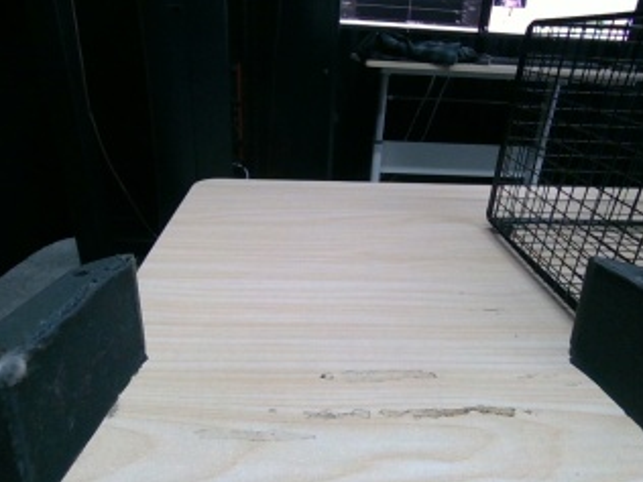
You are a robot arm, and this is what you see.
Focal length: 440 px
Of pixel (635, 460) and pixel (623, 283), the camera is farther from pixel (635, 460).
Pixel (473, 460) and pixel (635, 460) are 68 millimetres apart.
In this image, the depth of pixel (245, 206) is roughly 424 millimetres.
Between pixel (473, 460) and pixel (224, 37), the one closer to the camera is pixel (473, 460).
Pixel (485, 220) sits 417 millimetres from the camera.
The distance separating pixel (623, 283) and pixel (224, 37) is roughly 1486 millimetres.
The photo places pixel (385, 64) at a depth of 1487 millimetres.
